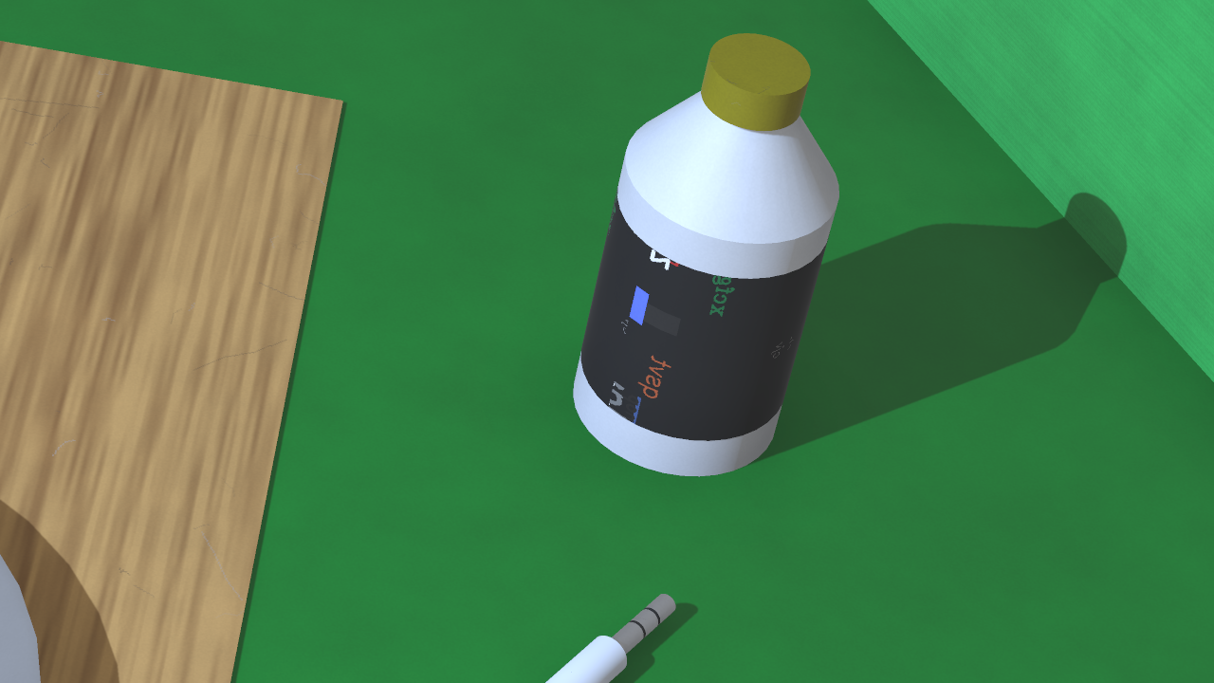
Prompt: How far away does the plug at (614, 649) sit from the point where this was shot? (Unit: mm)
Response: 999

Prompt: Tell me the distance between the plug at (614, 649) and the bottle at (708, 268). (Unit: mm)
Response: 116

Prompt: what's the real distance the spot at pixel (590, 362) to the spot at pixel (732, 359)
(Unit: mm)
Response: 51

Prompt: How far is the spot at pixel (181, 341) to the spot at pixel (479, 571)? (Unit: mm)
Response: 127

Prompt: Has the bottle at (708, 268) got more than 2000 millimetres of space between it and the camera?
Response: Nope

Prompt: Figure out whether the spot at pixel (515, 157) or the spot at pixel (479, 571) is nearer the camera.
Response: spot at pixel (479, 571)

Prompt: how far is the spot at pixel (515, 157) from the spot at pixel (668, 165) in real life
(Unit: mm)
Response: 169

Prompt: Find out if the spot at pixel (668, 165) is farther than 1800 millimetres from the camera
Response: Nope

